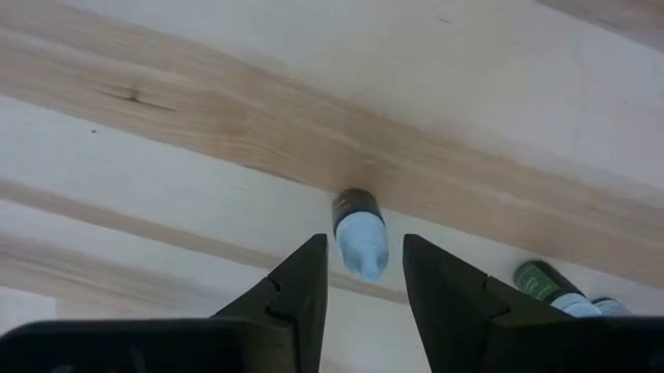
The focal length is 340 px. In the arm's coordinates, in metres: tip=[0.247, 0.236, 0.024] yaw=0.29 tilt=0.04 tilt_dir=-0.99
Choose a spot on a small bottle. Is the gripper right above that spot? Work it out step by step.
Small bottle: at (360, 232)
Spot straight below the gripper: (363, 231)
Error right in the picture ≈ 0.000 m
Error up in the picture ≈ -0.001 m
Picture right, in the arm's axes = (cos(yaw), sin(yaw)) = (cos(0.29), sin(0.29)) = (0.958, 0.286)
Picture up, in the arm's axes = (-sin(yaw), cos(yaw)) = (-0.286, 0.958)
Move = error right × picture right + error up × picture up = 0.000 × (0.958, 0.286) + (-0.001) × (-0.286, 0.958) = (0.000, -0.001) m
Target = tip + move = (0.247, 0.236) + (0.000, -0.001) = (0.247, 0.235) m
Distance to move = √(0.000² + (-0.001)²) = 0.001 m
Lined up (within 0.02 m)? 0.001 < 0.02, so yes
